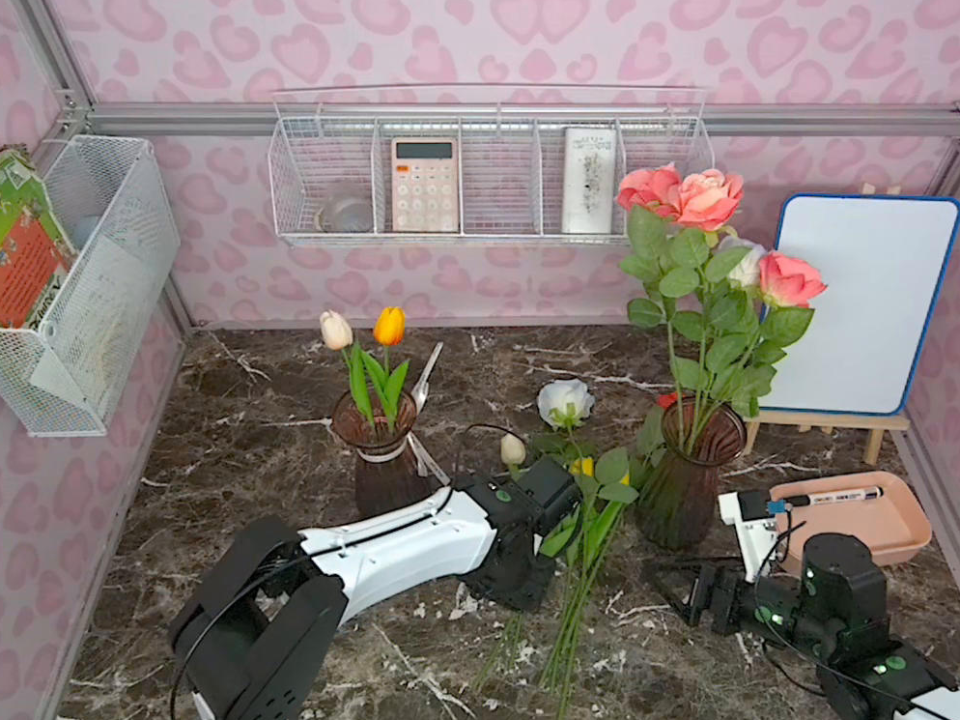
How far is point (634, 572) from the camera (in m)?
0.944
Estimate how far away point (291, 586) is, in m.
0.521
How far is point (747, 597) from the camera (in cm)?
72.0
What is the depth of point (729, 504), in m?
0.753
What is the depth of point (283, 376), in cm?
117.0
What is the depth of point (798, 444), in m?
1.072
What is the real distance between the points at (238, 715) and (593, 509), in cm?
60.7
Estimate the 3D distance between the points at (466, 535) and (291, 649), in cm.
17.8
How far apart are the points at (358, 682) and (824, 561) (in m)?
0.540
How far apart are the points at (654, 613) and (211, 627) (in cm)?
61.3
